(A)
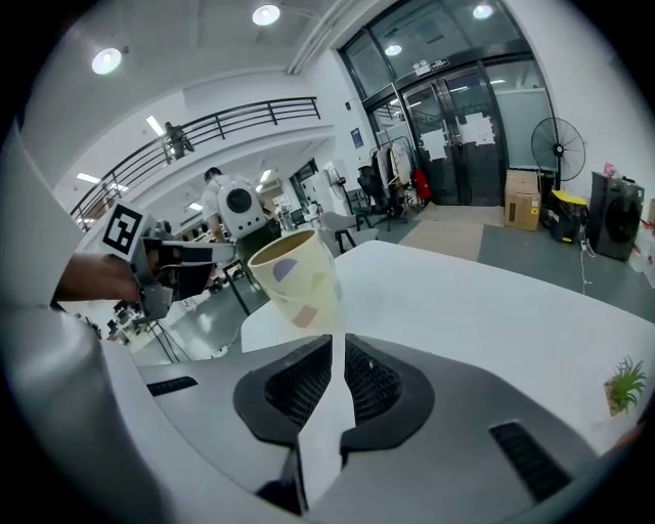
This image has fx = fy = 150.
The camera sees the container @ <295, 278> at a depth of 1.0ft.
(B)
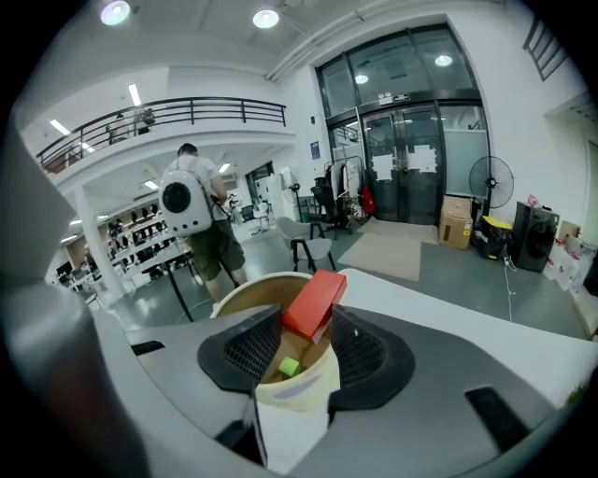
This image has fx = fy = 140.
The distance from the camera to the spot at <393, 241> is 7.1ft.
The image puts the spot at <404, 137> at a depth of 7.0ft.
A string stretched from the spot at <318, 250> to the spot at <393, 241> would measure 5.2ft.
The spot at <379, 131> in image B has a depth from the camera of 7.9ft.
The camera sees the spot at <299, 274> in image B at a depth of 0.8ft.
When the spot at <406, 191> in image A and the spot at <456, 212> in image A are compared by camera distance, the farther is the spot at <406, 191> in image A.
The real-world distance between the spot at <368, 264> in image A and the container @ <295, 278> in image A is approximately 0.9ft.
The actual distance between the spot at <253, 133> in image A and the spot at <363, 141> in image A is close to 8.1ft.
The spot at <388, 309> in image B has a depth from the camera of 1.1ft.
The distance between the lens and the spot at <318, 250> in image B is 4.5ft.
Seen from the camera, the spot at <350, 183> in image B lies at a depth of 9.2ft.
